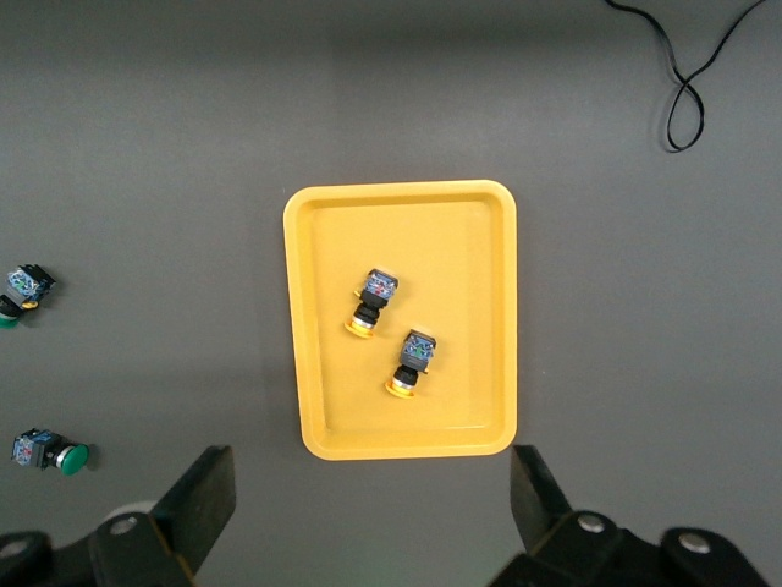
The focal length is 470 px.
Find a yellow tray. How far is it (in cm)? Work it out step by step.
Pixel: (441, 235)
Edges: (398, 184), (408, 457)
Apparent span = sqrt((408 - 398)^2 + (457 - 184)^2) = 273 px
Physical span ≈ 33.1 cm
Depth = focal length * physical span / apparent span = 470 * 33.1 / 273 = 57.0 cm
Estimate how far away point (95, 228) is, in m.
0.577
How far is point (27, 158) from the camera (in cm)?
56.4
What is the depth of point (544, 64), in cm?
53.4
